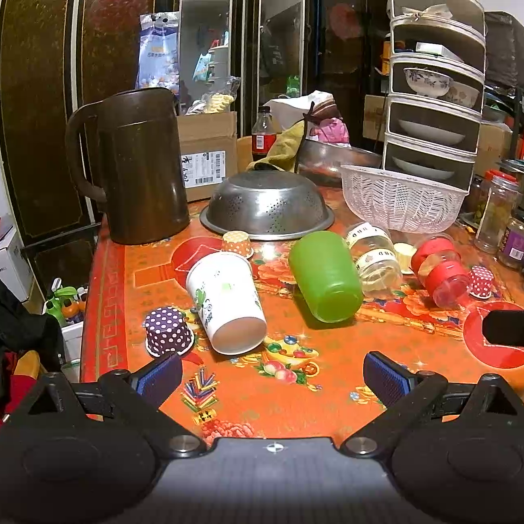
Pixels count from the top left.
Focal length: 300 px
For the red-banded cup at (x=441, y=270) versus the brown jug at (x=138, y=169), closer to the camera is the red-banded cup.
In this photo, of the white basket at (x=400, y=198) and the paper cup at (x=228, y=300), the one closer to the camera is the paper cup.
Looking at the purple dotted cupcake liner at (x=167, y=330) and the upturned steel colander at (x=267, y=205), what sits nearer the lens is the purple dotted cupcake liner.
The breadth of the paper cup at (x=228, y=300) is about 59 mm.
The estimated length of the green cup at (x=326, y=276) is 105 mm.
